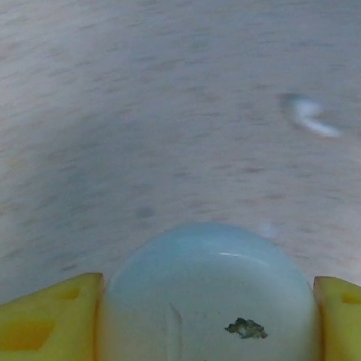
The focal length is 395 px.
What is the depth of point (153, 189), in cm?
19.4
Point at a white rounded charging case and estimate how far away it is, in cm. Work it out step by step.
Pixel: (209, 314)
Edge pixels: (103, 311), (316, 311)
Apparent size = 316 − 103 = 213 px
Real size ≈ 4.2 cm
Depth = focal length × real size / apparent size = 395 × 4.2 / 213 = 7.8 cm
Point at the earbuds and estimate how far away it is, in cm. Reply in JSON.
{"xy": [307, 114], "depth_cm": 23.2}
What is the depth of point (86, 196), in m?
0.183
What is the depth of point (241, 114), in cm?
22.3
